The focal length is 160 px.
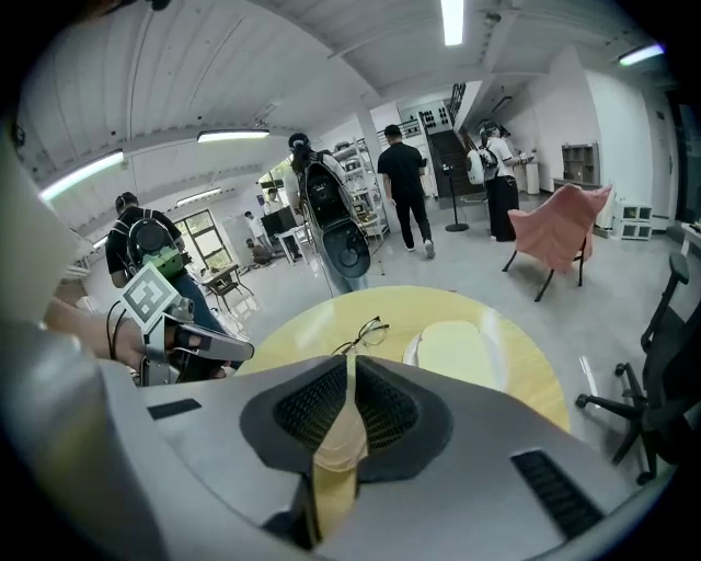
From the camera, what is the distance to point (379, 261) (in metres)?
2.384

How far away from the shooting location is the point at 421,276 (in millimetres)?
1744

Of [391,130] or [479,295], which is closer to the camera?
[479,295]

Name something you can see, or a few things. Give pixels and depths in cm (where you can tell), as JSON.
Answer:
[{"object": "plate", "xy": [460, 350], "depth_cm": 20.7}, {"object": "glasses", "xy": [362, 334]}]

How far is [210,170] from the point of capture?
9.479 feet

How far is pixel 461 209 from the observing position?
8.780 feet

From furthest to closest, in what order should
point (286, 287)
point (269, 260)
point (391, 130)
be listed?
1. point (269, 260)
2. point (286, 287)
3. point (391, 130)

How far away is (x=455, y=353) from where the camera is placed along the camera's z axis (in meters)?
0.207

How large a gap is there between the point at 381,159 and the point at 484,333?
210.0 cm

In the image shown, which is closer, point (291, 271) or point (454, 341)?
point (454, 341)

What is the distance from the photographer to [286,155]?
363.1cm

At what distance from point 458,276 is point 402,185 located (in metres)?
1.205

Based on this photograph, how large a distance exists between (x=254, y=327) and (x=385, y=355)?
2.234 meters

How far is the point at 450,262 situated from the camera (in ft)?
5.841

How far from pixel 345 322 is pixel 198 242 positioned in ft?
21.629

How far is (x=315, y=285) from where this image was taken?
8.085 ft

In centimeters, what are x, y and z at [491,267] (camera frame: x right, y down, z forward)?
(145.1, -8.1, 143.0)

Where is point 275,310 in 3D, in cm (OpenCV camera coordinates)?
(-108.0, 49.5, 219.6)
